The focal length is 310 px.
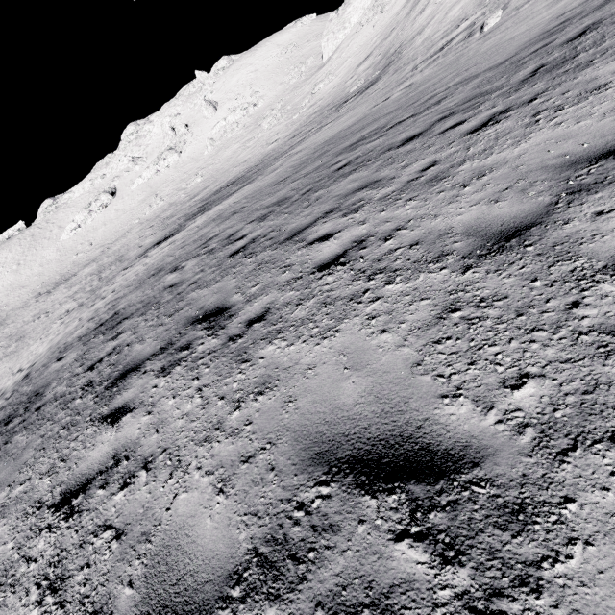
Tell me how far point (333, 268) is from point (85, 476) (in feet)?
12.8

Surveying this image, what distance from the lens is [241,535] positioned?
6.69ft

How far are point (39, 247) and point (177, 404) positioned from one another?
73.0 m

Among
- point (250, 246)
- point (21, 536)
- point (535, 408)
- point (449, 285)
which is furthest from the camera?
point (250, 246)

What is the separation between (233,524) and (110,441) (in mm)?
2517

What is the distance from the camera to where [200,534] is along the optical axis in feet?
7.20

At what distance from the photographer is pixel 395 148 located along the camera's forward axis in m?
7.70

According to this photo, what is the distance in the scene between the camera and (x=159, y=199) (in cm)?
4772

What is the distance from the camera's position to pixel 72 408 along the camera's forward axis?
534 centimetres

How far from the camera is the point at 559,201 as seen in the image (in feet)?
10.1

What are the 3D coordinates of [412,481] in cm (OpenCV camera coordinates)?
(61, 101, 178)

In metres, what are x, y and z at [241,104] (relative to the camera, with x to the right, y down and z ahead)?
(-10.72, -33.11, 50.09)

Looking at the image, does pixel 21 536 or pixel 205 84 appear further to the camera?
pixel 205 84

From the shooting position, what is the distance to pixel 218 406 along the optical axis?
10.6 feet

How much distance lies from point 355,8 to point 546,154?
51.8 m

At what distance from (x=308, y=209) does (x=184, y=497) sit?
250 inches

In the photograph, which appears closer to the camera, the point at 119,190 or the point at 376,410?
the point at 376,410

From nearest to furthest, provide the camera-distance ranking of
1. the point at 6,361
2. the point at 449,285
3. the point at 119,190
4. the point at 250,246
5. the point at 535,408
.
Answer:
the point at 535,408 < the point at 449,285 < the point at 250,246 < the point at 6,361 < the point at 119,190

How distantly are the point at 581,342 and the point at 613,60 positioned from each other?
619 centimetres

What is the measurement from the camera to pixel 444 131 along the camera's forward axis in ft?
22.0

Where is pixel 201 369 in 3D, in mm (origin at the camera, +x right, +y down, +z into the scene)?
(-1385, 809, 4012)

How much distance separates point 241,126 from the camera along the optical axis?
47.7 meters

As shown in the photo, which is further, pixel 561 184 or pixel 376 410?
pixel 561 184
